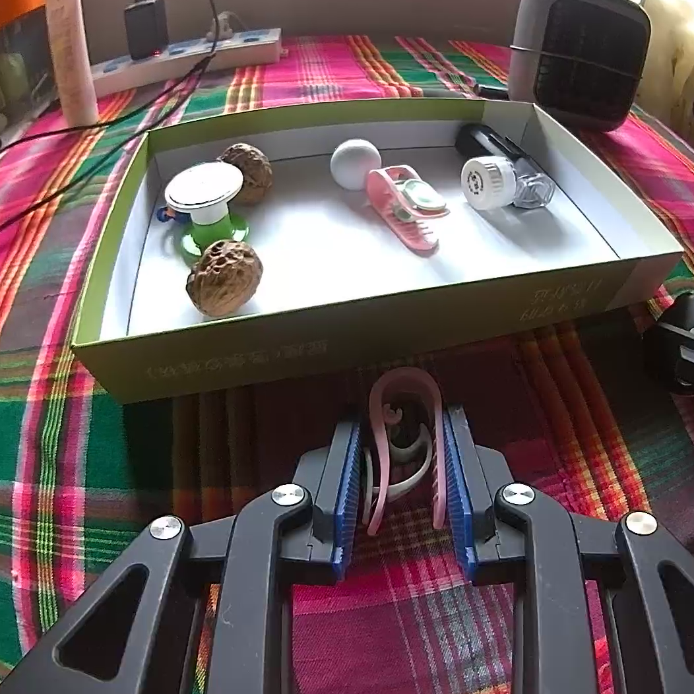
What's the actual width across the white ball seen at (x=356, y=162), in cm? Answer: 2.7 cm or so.
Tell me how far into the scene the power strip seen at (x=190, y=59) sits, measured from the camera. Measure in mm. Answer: Roughly 316 mm from the viewpoint.
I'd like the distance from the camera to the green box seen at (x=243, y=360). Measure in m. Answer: Around 0.117 m.
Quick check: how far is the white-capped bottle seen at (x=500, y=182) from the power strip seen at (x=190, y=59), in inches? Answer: The distance is about 13.9 in.
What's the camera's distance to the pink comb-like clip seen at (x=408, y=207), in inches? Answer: Around 6.7 in.
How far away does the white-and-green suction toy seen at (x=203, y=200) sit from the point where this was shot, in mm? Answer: 142 mm, roughly.
